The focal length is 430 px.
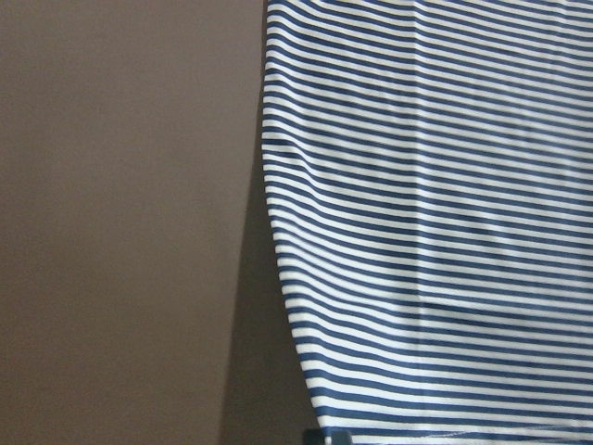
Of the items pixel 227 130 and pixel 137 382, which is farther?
pixel 227 130

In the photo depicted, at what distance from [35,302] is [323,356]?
13.1 cm

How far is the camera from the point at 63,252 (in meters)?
0.196

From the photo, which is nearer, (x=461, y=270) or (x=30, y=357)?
(x=30, y=357)

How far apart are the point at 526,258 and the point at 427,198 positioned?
0.206 ft

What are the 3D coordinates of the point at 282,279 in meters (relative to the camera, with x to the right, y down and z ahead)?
(-0.007, 0.025, 0.197)

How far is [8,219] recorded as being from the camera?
194mm

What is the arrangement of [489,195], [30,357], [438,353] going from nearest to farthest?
[30,357] < [438,353] < [489,195]

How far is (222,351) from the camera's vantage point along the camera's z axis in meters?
0.202

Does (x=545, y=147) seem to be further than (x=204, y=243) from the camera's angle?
Yes

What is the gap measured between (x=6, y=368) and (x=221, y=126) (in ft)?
0.477

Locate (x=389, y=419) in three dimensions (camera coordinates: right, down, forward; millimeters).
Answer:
(42, 88, 194)

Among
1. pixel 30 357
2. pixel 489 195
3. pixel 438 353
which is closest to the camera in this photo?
pixel 30 357

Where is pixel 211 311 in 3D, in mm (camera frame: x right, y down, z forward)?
(-40, 41, 203)

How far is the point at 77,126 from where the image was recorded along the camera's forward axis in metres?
0.204

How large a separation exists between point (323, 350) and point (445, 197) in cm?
10.3

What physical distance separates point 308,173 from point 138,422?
0.139 metres

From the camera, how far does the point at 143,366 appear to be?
0.643 feet

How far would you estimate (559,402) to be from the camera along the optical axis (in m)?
0.217

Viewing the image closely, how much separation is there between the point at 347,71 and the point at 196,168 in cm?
9.7

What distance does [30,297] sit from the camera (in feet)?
0.629

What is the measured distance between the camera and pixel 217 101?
8.52 inches

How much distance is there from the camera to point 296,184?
214 millimetres
